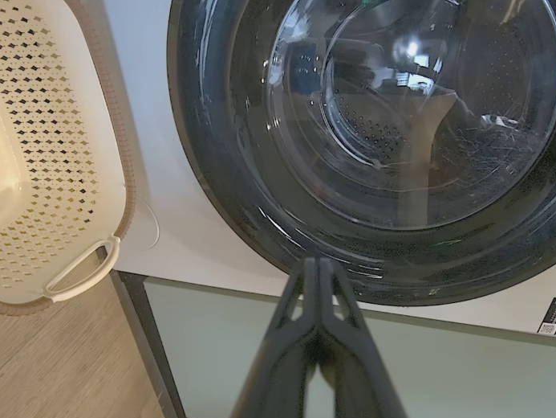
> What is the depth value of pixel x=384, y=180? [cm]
45.4 centimeters
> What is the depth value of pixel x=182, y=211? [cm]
56.0 centimeters
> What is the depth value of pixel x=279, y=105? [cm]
45.6 centimeters
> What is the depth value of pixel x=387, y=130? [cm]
43.4 centimeters
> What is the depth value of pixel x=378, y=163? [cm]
45.0 centimeters
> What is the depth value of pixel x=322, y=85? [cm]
43.5 centimeters
